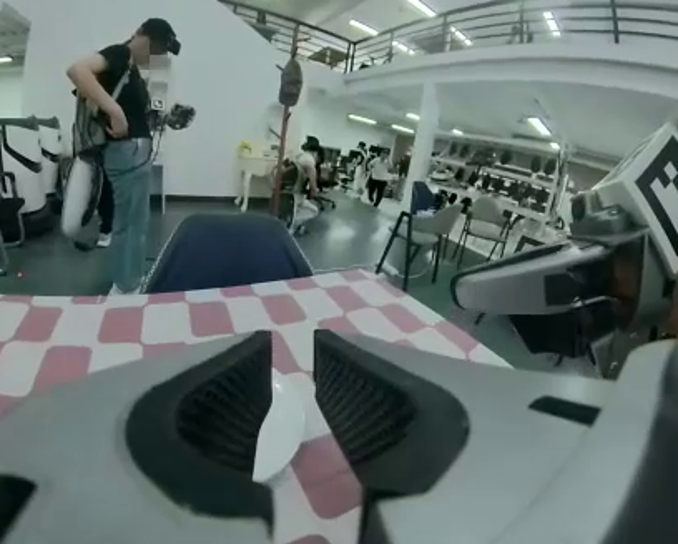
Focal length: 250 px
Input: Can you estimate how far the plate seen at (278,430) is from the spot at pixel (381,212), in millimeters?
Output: 4612
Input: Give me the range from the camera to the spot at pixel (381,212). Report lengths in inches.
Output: 181.4
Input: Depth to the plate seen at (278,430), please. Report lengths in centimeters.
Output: 25.5
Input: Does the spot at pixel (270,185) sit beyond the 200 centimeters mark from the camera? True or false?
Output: true
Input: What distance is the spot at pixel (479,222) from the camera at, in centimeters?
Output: 288.8
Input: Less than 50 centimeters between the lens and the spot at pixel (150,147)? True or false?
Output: false
